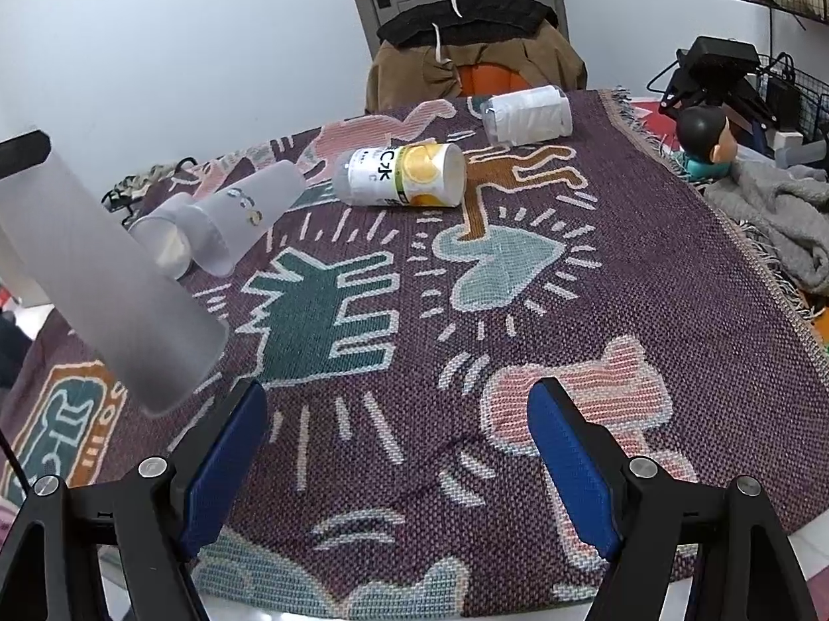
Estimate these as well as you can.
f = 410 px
The physical width of the yellow-labelled bottle at x=402, y=176 comes out to 6 cm.
As for the yellow-labelled bottle at x=402, y=176 and the draped chair, the farther away is the draped chair.
From where the picture was taken, the white-wrapped bottle at x=528, y=113 is about 43 cm away.
The estimate for the length of the yellow-labelled bottle at x=402, y=176 is 14 cm.
